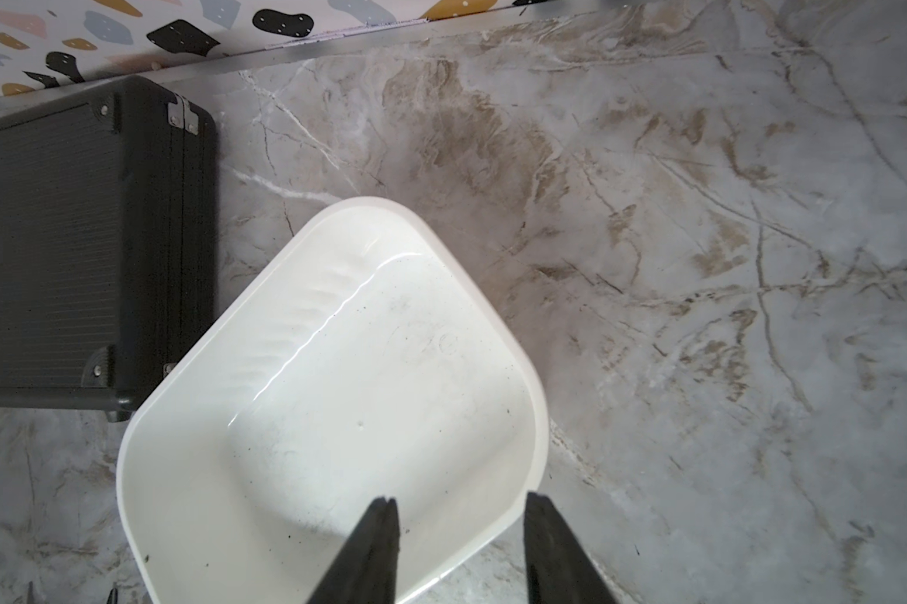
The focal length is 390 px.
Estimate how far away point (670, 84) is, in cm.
21.7
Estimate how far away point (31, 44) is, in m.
0.35
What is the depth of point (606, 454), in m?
0.22
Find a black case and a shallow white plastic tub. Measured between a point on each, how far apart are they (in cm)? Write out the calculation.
Black case: at (63, 201), depth ≈ 27.0 cm
Shallow white plastic tub: at (359, 386), depth ≈ 26.3 cm
Offset in the image plane ≈ 23.7 cm
Depth offset = 27.0 - 26.3 = 0.7 cm
Total distance = sqrt(offset in the image plane^2 + depth offset^2) = sqrt(23.7^2 + 0.7^2) = 23.7 cm
